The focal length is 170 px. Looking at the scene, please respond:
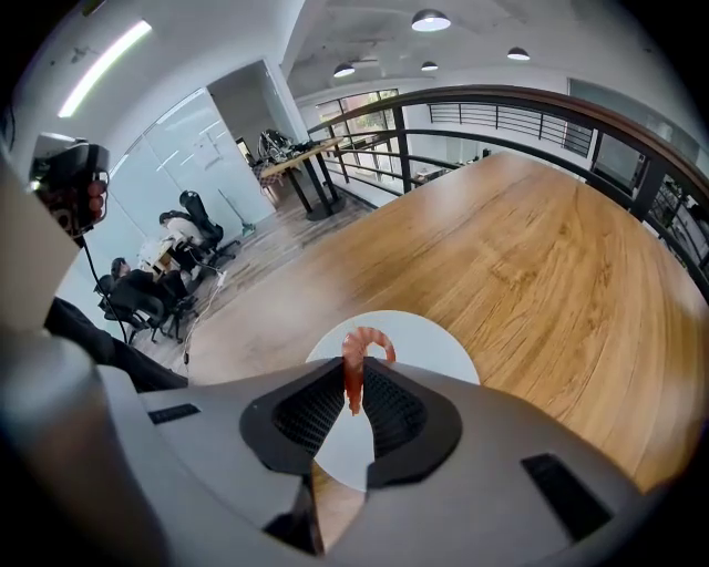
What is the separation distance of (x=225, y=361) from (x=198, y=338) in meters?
0.108

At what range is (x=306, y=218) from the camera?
6.434ft

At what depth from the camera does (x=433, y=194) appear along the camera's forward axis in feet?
0.945

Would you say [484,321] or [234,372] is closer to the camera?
[484,321]

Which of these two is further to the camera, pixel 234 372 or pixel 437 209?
pixel 437 209

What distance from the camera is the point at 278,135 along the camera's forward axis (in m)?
1.246

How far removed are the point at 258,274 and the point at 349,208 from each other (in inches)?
47.33

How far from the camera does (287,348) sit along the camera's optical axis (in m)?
0.187

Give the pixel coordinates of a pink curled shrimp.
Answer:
(356,360)

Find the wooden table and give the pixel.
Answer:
[533, 256]

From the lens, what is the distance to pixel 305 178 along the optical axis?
287.9cm

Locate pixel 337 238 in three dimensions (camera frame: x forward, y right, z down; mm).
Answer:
(280, -25, -73)

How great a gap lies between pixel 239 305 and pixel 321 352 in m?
0.185

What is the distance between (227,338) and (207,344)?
0.177ft

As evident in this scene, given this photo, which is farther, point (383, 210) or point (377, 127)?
point (377, 127)

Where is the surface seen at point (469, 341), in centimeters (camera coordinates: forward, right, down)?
(13.2, 10.8, 5.6)

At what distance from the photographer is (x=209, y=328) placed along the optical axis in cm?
24.5

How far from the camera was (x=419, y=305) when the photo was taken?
172 mm

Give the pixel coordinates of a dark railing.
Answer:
(500, 112)

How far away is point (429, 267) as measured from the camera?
0.196m

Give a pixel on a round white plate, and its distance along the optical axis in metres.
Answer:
(427,339), 0.142 metres
